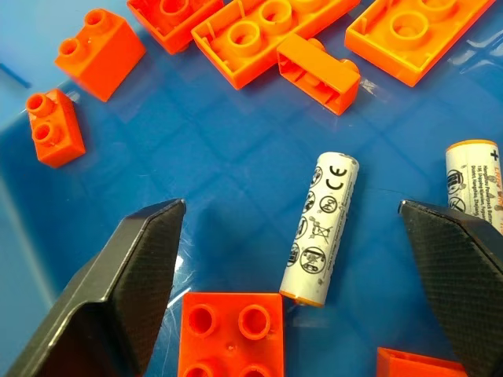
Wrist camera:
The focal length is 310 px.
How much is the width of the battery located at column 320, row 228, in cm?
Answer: 1.4cm
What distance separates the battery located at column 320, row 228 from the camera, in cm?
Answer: 9.7cm
